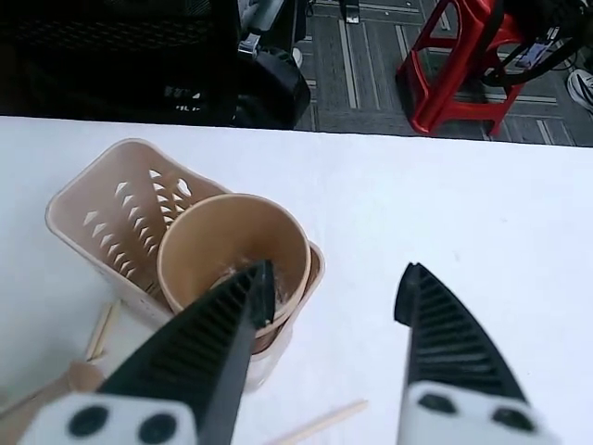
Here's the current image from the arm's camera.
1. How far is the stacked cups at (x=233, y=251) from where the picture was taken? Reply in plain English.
0.263 meters or so.
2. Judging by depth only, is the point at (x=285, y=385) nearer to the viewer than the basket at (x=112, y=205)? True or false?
false
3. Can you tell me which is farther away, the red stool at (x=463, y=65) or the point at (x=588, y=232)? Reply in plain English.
The red stool at (x=463, y=65) is more distant.
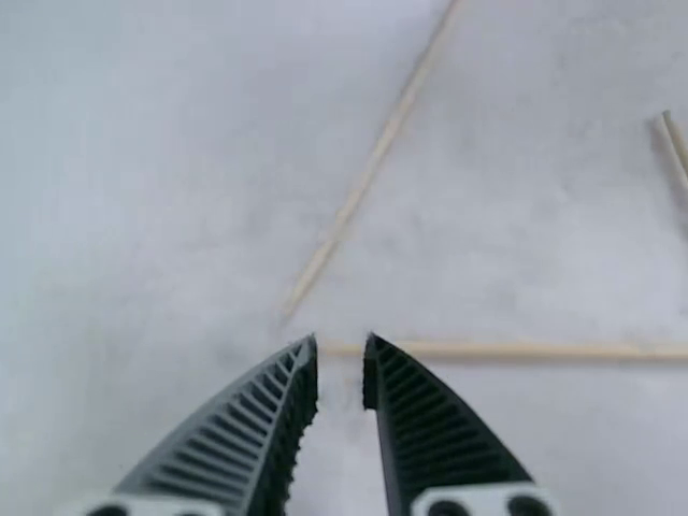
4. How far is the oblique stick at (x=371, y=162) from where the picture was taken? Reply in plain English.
0.177 meters or so.
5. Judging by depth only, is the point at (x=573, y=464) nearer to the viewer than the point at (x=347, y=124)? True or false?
true
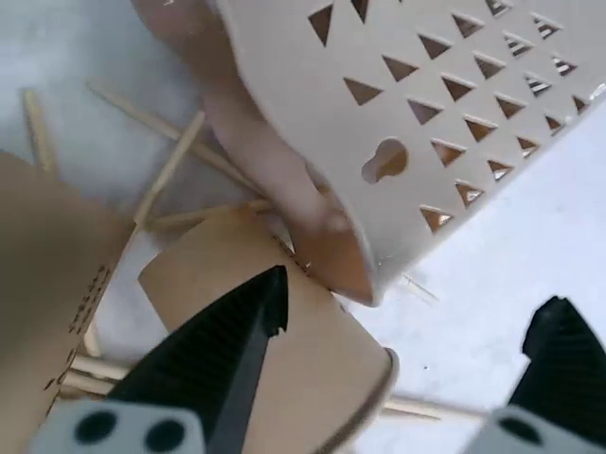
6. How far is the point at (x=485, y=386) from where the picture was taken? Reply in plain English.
0.252 meters or so.
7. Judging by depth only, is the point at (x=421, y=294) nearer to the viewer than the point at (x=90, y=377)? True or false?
false
